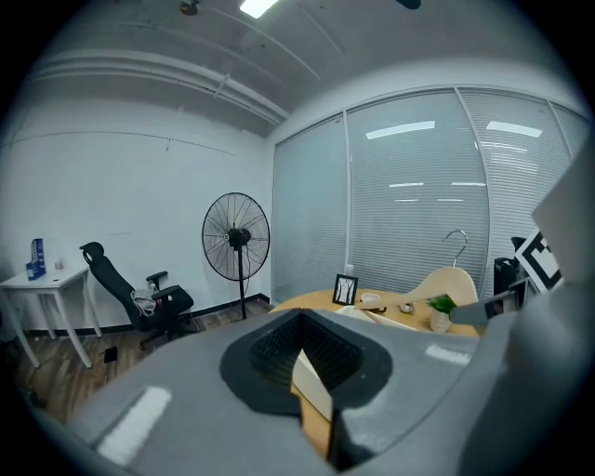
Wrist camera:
Say which is nearer to the lens: the spot at pixel (378, 289) or the spot at pixel (405, 226). Answer in a sentence. Looking at the spot at pixel (378, 289) and the spot at pixel (405, 226), the camera sits closer to the spot at pixel (405, 226).
How far is the spot at pixel (178, 155) away from the spot at pixel (378, 289)? Answer in a sentence. The actual distance between the spot at pixel (178, 155) and the spot at pixel (378, 289) is close to 234.4 cm.
How far is the spot at pixel (236, 122) from the spot at pixel (405, 226)? Answer in a sentence. The distance from the spot at pixel (236, 122) to the spot at pixel (405, 226) is 232.0 cm.
What distance separates the spot at pixel (178, 155) from the camera? Answer in a sentence. From the look of it, the spot at pixel (178, 155) is 110.1 cm from the camera.
What is the depth value of the spot at pixel (295, 137)? Answer in a sentence. The spot at pixel (295, 137) lies at roughly 149.2 cm from the camera.
Figure out whether the spot at pixel (357, 221) or the spot at pixel (236, 122) is nearer the camera. Answer in a sentence. The spot at pixel (236, 122) and the spot at pixel (357, 221) differ in depth, and the closer of them is the spot at pixel (357, 221).
Estimate depth: the spot at pixel (226, 258). Answer in a sentence. The z-distance from the camera to the spot at pixel (226, 258) is 116.6 cm.
